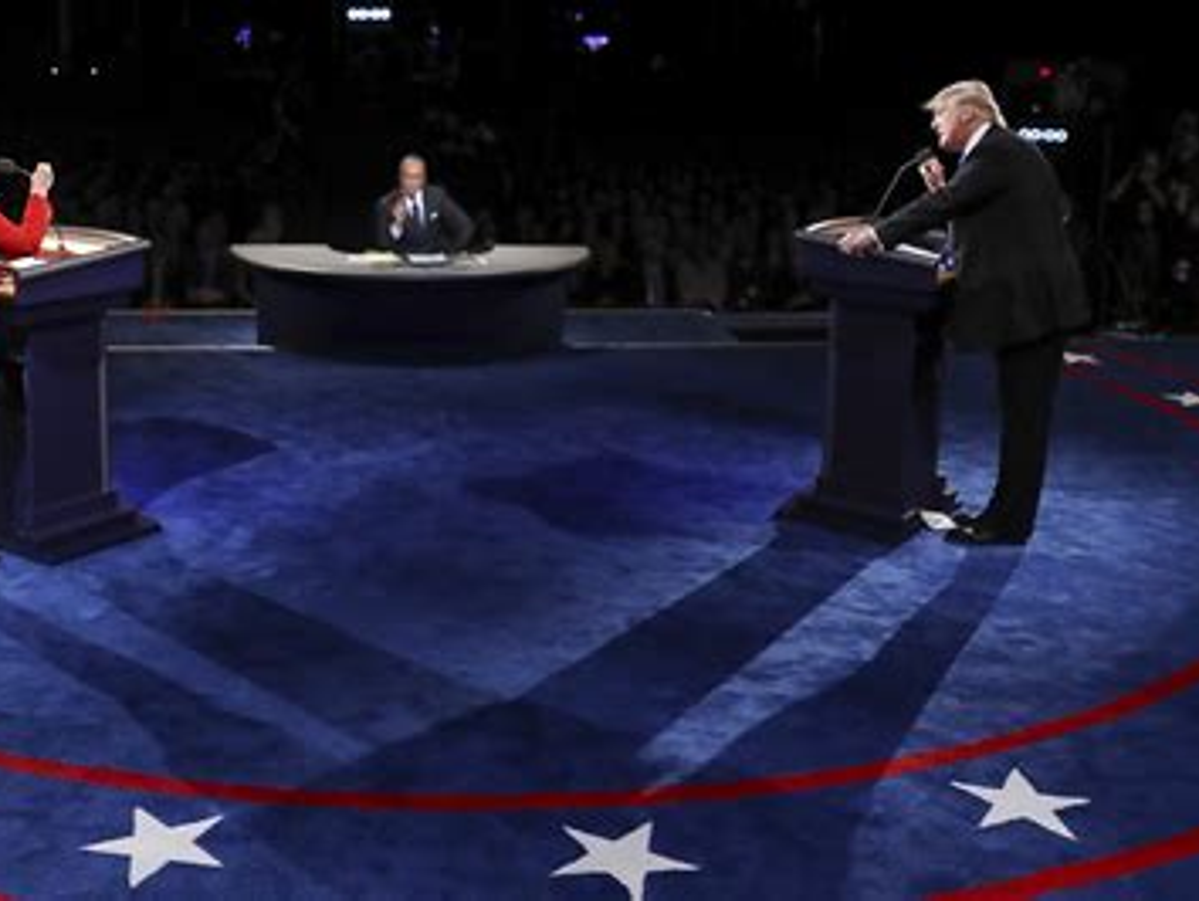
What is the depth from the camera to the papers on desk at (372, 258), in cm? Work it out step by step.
Edge pixels: (344, 259), (401, 259)
True span parallel to the image plane: about 31.9 cm
Apparent span = 401 - 344 = 57 px
Focal length: about 1840 px
Distance from the camera = focal length * true span / apparent span = 1840 * 31.9 / 57 = 1029.8 cm
